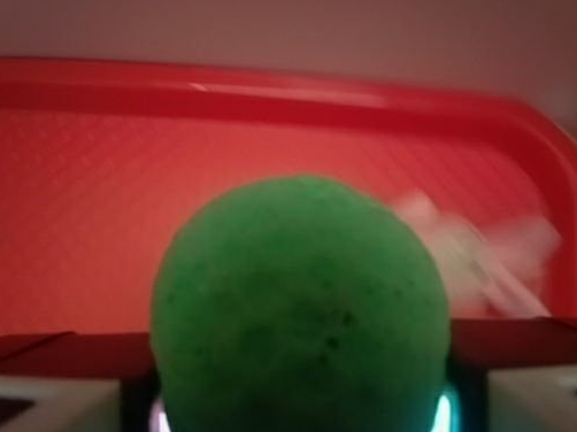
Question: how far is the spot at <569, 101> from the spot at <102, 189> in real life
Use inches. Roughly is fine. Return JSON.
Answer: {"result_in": 9}

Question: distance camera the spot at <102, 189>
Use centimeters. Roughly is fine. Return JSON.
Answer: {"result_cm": 18}

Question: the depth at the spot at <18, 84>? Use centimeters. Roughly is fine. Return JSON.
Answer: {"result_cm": 17}

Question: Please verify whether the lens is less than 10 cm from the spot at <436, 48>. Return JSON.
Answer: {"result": false}

